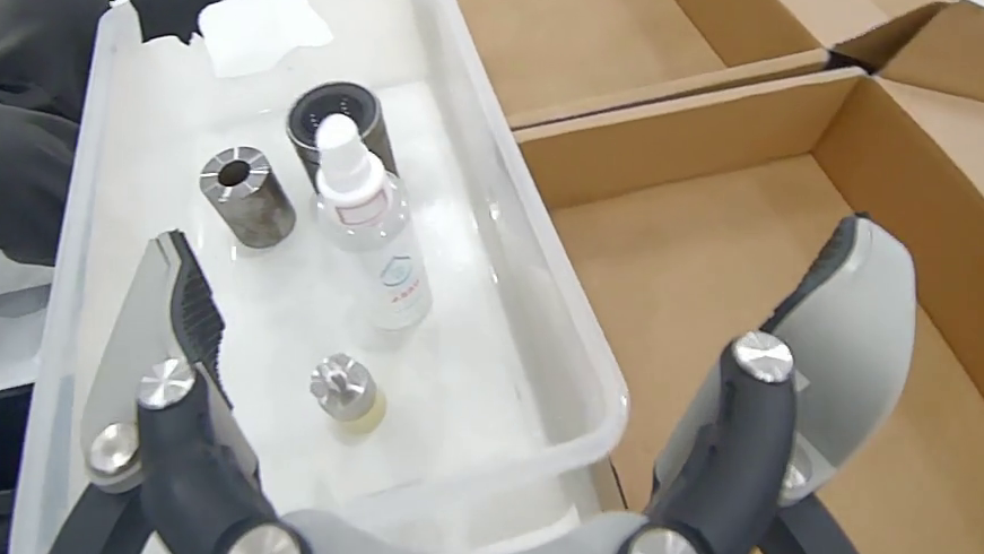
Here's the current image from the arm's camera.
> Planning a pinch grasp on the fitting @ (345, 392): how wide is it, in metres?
Approximately 0.026 m.
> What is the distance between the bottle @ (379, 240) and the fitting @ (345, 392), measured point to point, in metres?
It's about 0.075 m.
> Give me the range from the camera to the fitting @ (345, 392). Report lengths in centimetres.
Roughly 24.3 cm from the viewpoint.
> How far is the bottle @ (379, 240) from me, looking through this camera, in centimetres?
22.4 cm.
